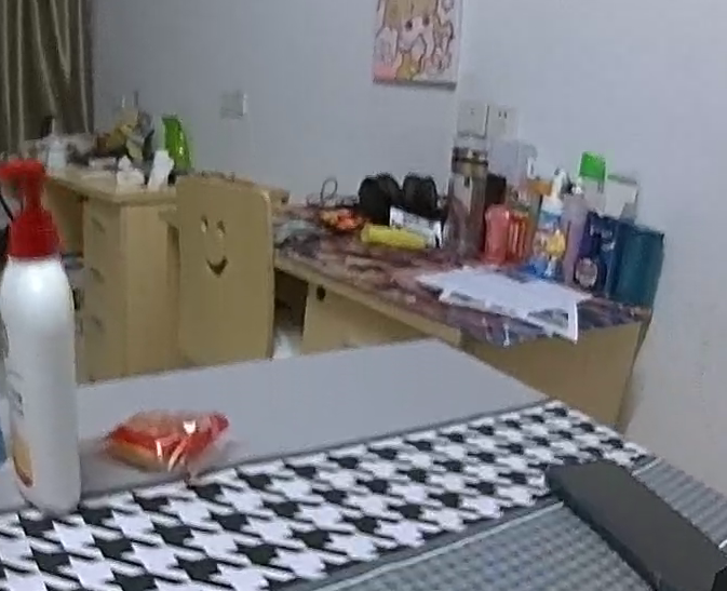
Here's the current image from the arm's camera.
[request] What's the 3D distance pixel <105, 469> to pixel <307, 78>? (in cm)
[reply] 179
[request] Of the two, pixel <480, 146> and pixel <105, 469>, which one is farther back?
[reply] pixel <480, 146>
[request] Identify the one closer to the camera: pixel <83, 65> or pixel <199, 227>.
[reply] pixel <199, 227>
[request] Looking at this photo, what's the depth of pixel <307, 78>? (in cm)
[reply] 200
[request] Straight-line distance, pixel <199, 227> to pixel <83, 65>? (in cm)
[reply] 276
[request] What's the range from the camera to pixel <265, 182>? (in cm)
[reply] 222
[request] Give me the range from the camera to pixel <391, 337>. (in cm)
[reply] 98
